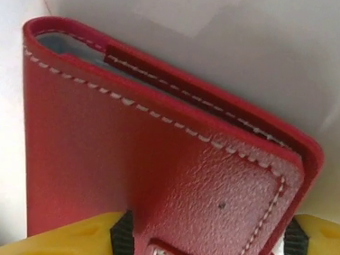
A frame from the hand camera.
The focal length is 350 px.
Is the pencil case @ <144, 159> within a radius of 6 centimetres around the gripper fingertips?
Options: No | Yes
Yes
